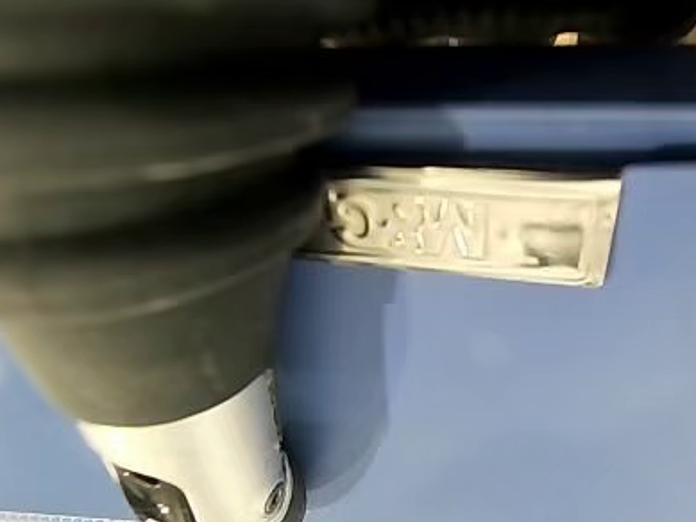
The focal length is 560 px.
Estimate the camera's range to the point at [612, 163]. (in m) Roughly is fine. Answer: about 0.07 m
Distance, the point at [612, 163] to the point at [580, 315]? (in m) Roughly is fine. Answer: about 0.02 m
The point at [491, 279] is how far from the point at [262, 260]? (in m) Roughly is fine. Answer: about 0.03 m
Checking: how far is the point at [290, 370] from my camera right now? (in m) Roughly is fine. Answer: about 0.09 m
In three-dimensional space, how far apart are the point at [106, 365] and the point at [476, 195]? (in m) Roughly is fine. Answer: about 0.05 m
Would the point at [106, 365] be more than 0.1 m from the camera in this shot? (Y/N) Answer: N
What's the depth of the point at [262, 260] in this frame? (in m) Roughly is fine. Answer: about 0.06 m
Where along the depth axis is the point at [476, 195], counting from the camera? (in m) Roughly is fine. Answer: about 0.07 m
